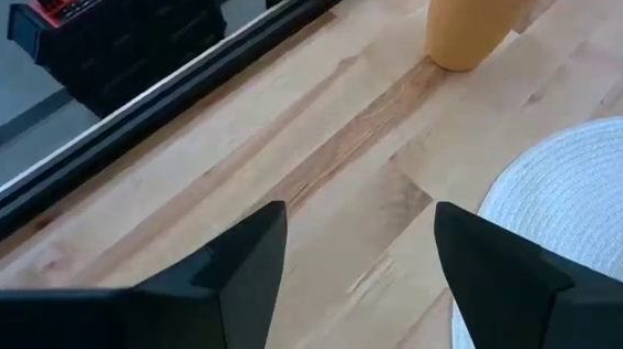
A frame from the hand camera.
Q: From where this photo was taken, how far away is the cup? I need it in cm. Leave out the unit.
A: 28.7
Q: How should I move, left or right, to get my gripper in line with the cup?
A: right
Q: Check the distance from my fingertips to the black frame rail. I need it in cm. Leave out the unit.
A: 27.7
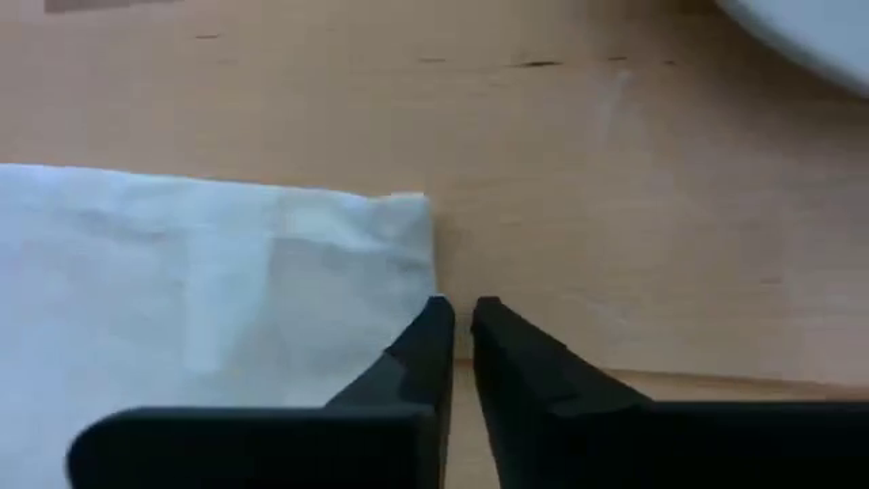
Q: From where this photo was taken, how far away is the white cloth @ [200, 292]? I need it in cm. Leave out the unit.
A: 12.7
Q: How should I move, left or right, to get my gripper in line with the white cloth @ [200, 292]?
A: left
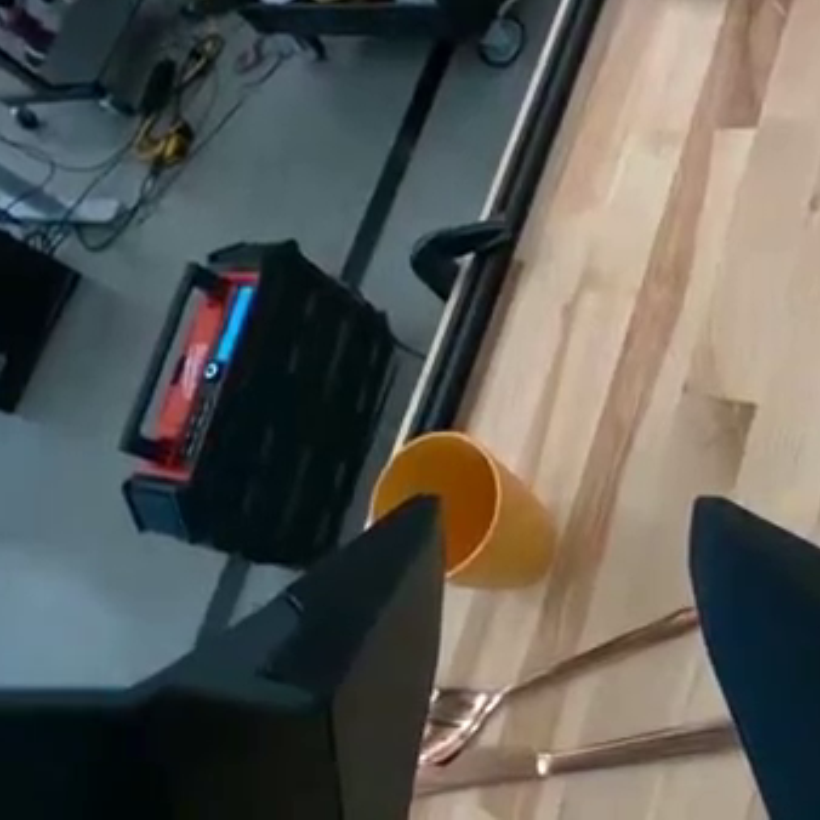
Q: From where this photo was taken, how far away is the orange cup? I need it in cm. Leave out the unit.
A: 39.2
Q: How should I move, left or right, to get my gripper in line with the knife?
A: left
